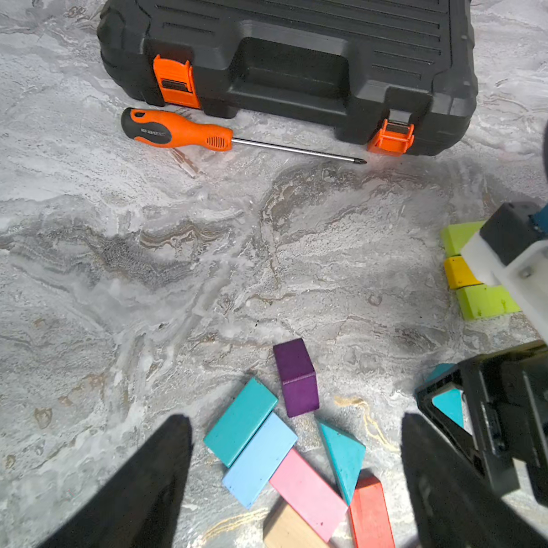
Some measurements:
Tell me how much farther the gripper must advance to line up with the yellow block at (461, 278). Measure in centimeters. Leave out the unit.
20.2
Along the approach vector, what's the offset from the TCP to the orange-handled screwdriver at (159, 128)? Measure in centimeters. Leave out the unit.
26.9
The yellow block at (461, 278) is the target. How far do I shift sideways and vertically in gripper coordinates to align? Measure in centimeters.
right 16.3, then down 6.6
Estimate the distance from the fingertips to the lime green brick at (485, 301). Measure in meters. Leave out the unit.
0.276
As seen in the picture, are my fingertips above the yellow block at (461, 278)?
no
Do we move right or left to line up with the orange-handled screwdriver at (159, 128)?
left
